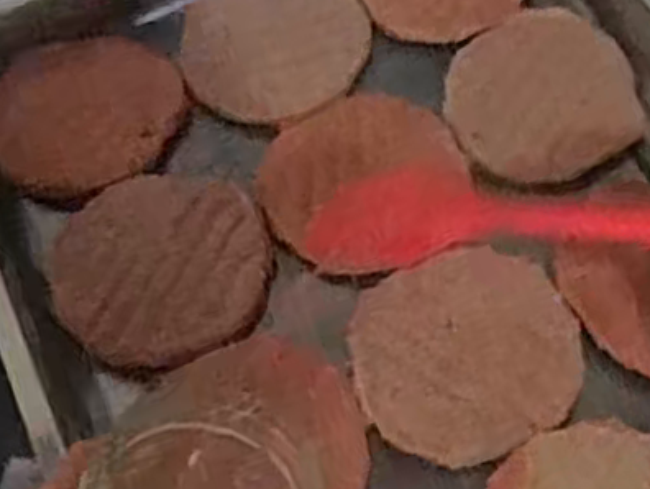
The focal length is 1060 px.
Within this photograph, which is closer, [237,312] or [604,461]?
[604,461]

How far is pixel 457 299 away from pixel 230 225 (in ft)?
0.419

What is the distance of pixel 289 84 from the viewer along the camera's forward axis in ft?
2.018

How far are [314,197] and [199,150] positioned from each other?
0.246ft

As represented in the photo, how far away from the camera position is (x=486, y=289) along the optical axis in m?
0.534

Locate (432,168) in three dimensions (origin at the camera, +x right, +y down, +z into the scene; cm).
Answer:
(5.8, -4.1, 57.3)

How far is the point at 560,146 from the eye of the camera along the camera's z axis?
57.5 cm

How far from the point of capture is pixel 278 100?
61.4 centimetres

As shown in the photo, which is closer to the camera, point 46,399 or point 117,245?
point 46,399

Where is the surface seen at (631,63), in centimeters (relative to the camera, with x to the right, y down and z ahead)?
(17.5, -10.4, 59.6)

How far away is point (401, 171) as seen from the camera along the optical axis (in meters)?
0.574

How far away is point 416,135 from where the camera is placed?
585 millimetres

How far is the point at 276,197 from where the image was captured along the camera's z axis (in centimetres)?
57.5

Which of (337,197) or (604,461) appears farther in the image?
(337,197)

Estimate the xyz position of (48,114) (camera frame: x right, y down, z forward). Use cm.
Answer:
(-15.5, -7.4, 61.1)

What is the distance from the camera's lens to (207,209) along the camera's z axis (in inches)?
22.61

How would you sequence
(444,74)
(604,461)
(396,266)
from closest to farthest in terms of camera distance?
1. (604,461)
2. (396,266)
3. (444,74)

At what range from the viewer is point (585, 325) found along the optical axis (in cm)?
51.8

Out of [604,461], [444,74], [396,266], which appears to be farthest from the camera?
[444,74]

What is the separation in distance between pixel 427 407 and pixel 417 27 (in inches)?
9.48

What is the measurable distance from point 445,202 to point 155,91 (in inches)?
7.23

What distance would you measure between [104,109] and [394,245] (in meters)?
0.188

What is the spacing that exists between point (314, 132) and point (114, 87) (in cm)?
12.1
